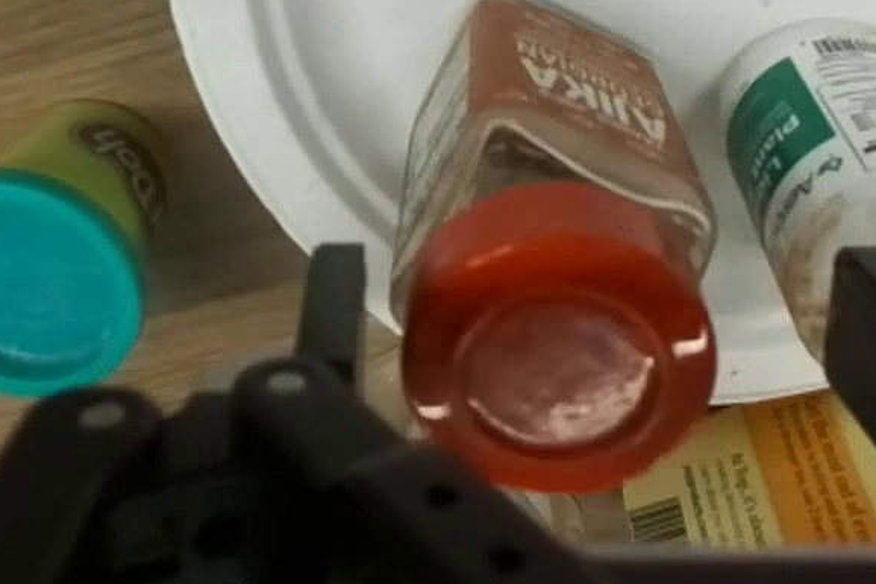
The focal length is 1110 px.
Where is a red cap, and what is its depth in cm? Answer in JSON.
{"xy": [556, 355], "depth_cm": 15.4}
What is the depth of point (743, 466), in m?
0.26
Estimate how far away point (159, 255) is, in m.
0.28
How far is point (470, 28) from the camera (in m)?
0.23
